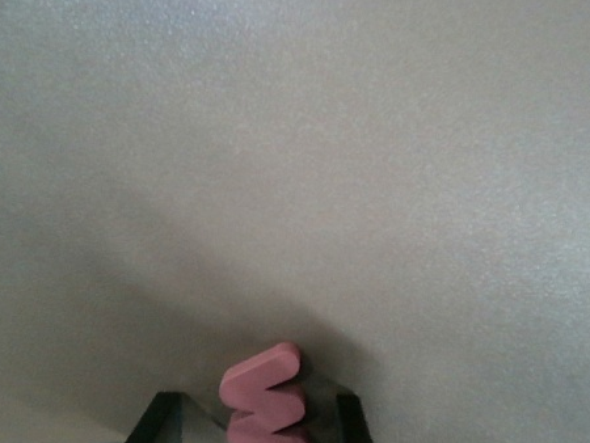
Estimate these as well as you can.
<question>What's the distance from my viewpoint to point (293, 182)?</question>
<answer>14.2 centimetres.</answer>
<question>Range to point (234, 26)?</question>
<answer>13.6 centimetres.</answer>
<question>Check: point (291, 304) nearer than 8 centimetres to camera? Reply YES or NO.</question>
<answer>NO.</answer>
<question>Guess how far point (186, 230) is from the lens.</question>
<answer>14.4 centimetres.</answer>
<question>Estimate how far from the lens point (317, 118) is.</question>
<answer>13.9 centimetres.</answer>
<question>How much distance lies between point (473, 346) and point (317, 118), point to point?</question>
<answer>8.0 centimetres.</answer>
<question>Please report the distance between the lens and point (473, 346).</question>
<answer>14.8 centimetres.</answer>
